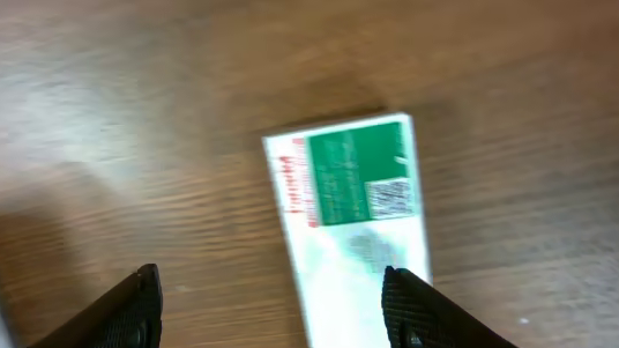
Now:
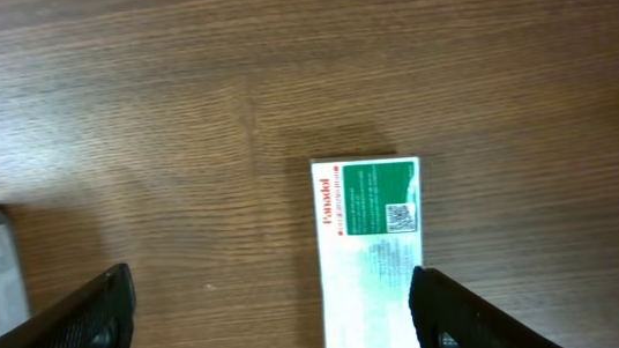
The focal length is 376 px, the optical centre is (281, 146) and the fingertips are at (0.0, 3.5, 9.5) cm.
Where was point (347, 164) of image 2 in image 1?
[312, 135]
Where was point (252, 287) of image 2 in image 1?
[230, 286]
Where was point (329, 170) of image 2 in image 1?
[291, 144]
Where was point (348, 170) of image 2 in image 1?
[315, 142]
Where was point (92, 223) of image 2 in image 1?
[51, 226]
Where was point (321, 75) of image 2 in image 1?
[277, 17]
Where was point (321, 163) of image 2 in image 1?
[278, 137]
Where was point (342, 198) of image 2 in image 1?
[311, 179]
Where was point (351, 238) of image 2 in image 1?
[326, 229]
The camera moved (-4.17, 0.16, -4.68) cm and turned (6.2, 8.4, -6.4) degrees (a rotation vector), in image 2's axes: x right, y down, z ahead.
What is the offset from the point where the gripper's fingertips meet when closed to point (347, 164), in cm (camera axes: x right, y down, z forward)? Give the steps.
Match in image 1: (312, 135)
Lens distortion: small
With the camera's turn undone = (312, 135) rotated by (-6.2, -8.4, 6.4) degrees = (256, 176)
Parallax in x = 256 - 347 = -91 px
Pixels from centre = 256 - 281 = -25 px
Depth = (focal length · move right - pixels from centre · move ahead) / parallax = (376 · (-4.17) - (-25) · (-4.68)) / (-91) = (-1567.92 - 117) / (-91) = -1684.92 / (-91) = 18.5 cm
Right of the camera = (x - centre x) · depth / focal length = (347 - 281) · 18.5 / 376 = 3.2 cm
Down from the camera = (y - centre y) · depth / focal length = (164 - 146) · 18.5 / 376 = 0.9 cm
From the fingertips = (right, down, depth) - fingertips = (3.2, 0.9, 18.5) - (0.0, 3.5, 9.5) = (3.2, -2.6, 9.0) cm
Is that point where the fingertips would close? no
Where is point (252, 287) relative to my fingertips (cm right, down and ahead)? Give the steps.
Match in image 1: (230, 286)
Lens distortion: small
With the camera's turn undone = (230, 286) rotated by (-6.2, -8.4, 6.4) degrees = (149, 330)
Parallax in x = 149 - 252 = -103 px
Pixels from centre = 149 - 281 = -132 px
Depth = (focal length · move right - pixels from centre · move ahead) / parallax = (376 · (-4.17) - (-132) · (-4.68)) / (-103) = (-1567.92 - 617.76) / (-103) = -2185.68 / (-103) = 21.2 cm
Right of the camera = (x - centre x) · depth / focal length = (252 - 281) · 21.2 / 376 = -1.6 cm
Down from the camera = (y - centre y) · depth / focal length = (287 - 146) · 21.2 / 376 = 7.9 cm
From the fingertips = (right, down, depth) - fingertips = (-1.6, 7.9, 21.2) - (0.0, 3.5, 9.5) = (-1.6, 4.4, 11.7) cm
Is that point where the fingertips would close? no
